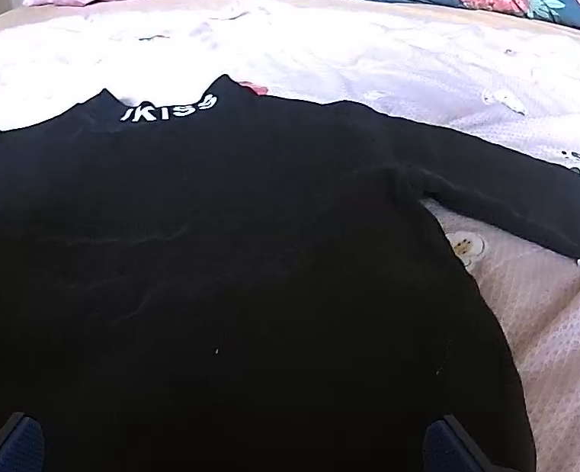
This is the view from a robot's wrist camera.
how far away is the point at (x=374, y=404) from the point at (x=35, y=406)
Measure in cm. Approx. 14.9 centimeters.
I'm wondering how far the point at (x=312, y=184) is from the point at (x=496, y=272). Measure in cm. Approx. 13.5 centimeters.
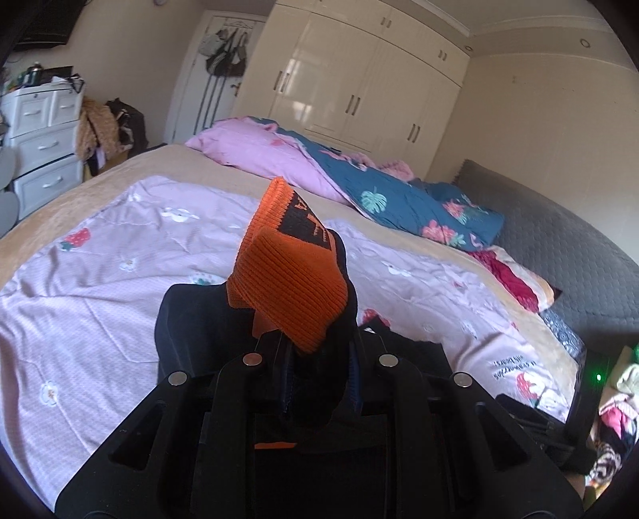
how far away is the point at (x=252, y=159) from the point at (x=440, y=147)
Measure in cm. Approx. 255.6 centimeters.
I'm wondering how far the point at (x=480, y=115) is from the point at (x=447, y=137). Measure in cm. Approx. 57.3 centimeters.
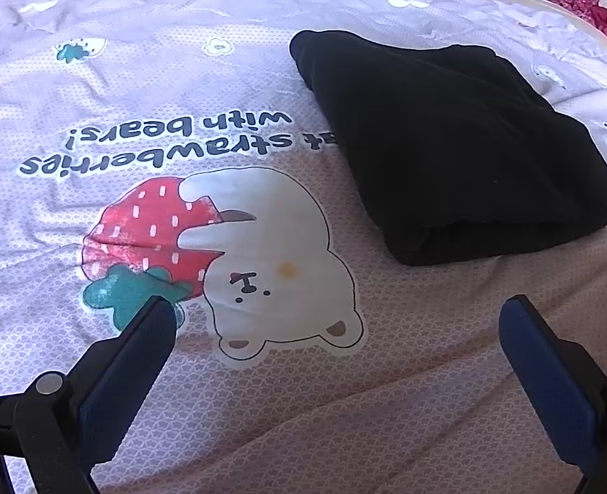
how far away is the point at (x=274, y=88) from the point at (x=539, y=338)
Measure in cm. Approx. 31.6 centimeters.
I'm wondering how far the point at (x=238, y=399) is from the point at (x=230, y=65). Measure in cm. Approx. 31.1 centimeters.
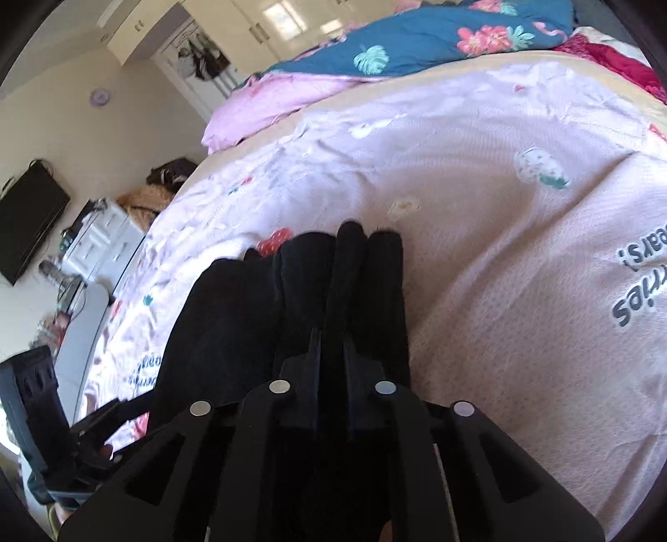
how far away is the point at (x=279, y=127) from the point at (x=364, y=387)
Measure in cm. Approx. 91.0 centimeters.
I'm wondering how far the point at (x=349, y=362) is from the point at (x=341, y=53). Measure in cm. Approx. 92.5 centimeters.
